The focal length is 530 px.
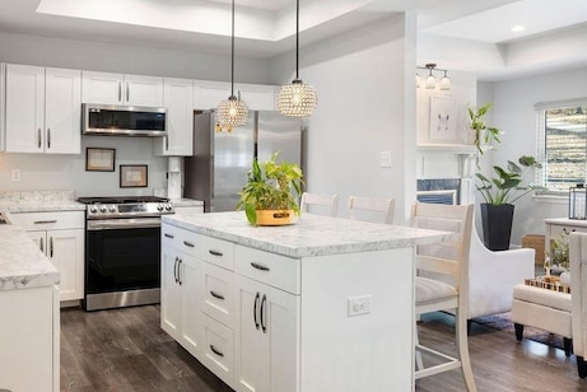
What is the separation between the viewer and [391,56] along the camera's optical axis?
4.44m

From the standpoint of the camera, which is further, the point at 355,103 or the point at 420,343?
the point at 355,103

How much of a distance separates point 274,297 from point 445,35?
5007 millimetres

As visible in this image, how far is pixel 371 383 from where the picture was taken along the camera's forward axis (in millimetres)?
2458

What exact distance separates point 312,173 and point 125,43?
2319 millimetres

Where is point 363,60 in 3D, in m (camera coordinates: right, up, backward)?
(0.62, 1.21, -4.74)

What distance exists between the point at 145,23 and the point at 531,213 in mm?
5845

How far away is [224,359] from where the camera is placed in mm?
2871

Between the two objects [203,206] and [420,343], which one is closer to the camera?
[420,343]

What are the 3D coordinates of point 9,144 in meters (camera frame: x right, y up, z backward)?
(-2.48, 0.45, -4.48)

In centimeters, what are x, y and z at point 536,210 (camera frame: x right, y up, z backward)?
(336, -20, -763)

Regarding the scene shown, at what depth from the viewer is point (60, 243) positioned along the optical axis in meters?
4.48

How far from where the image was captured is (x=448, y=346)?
3.77 metres

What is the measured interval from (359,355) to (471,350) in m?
1.65

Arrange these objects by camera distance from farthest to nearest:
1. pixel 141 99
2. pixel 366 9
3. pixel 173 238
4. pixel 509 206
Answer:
pixel 509 206 → pixel 141 99 → pixel 366 9 → pixel 173 238

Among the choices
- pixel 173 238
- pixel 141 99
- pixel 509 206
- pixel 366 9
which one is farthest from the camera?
pixel 509 206

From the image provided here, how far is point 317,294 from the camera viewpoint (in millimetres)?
2284

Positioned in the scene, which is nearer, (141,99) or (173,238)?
(173,238)

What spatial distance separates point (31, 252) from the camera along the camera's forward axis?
6.36 ft

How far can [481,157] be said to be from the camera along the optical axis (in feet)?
26.4

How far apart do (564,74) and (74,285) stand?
21.6ft

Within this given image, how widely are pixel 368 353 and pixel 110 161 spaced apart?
3692mm

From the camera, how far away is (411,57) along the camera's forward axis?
4.33 meters
